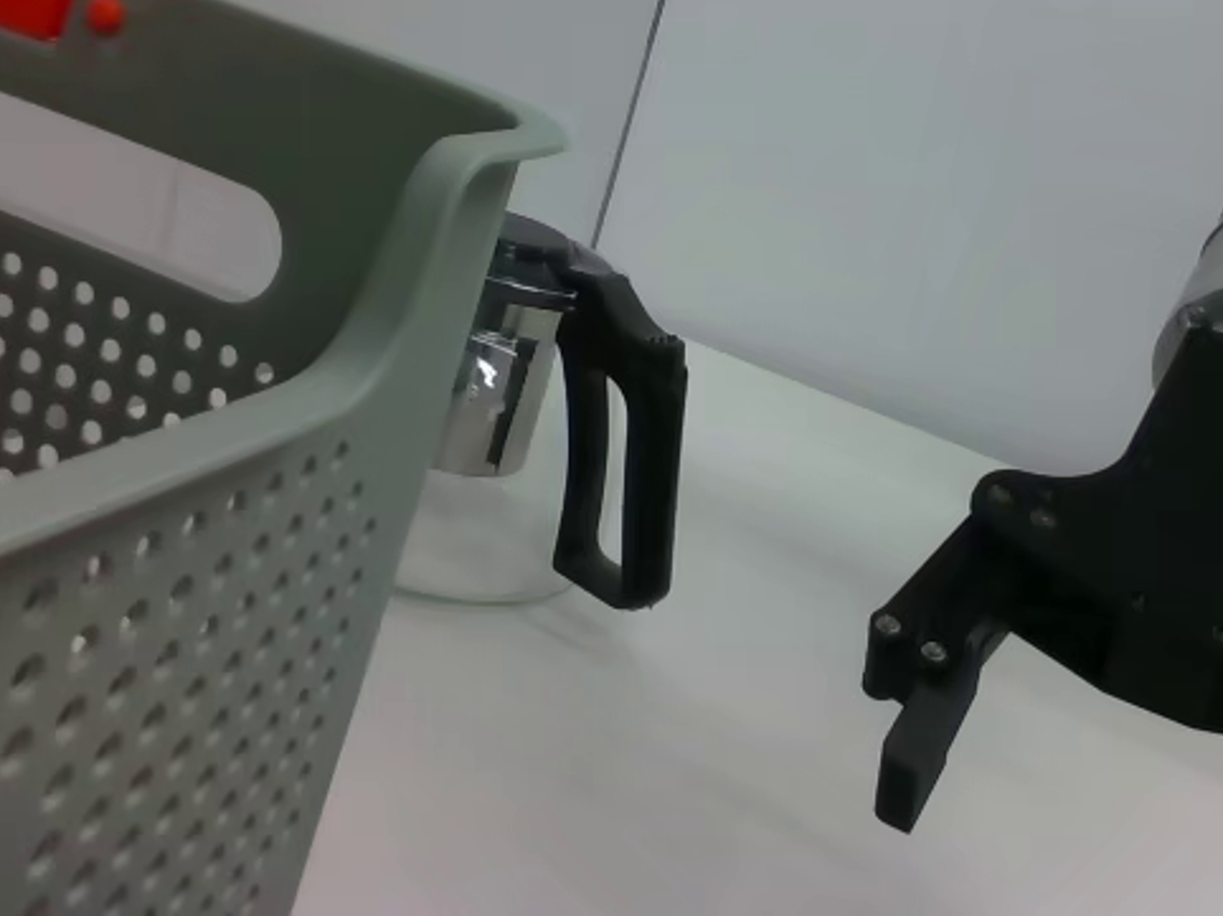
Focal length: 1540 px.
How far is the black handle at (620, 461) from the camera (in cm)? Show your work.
Actual size ≈ 10.8 cm
Opposite edges: (617, 607), (624, 277)
Apparent size = √((624 − 617)² + (607 − 277)²) = 330 px
Distance from the camera = focal length × actual size ÷ apparent size = 1540 × 10.8 ÷ 330 = 50.4 cm
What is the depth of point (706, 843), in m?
0.425
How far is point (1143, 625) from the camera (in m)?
0.326
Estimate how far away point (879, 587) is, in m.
0.634
